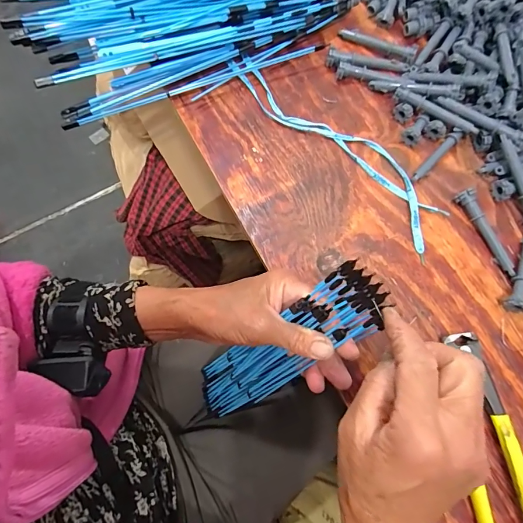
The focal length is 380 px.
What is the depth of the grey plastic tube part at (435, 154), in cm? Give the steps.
Edge pixels: (460, 130), (412, 181)
Physical span ≈ 7.4 cm
Span in pixels = sqrt((460 - 412)^2 + (181 - 130)^2) = 70 px
Depth = focal length * physical span / span in pixels = 380 * 7.4 / 70 = 40.2 cm
